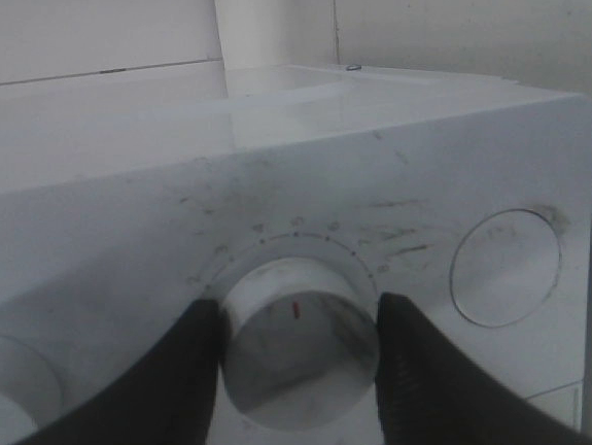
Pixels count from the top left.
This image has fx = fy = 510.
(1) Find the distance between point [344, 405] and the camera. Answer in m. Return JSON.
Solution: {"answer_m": 0.122}
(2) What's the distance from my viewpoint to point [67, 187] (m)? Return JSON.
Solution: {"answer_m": 0.110}
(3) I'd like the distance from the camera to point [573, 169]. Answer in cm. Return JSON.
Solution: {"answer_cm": 14.2}
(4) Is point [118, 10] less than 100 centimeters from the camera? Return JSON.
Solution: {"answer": true}
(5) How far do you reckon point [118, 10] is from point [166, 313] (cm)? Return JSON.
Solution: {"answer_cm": 76.6}
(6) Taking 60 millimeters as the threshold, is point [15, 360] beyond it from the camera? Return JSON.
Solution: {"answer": true}
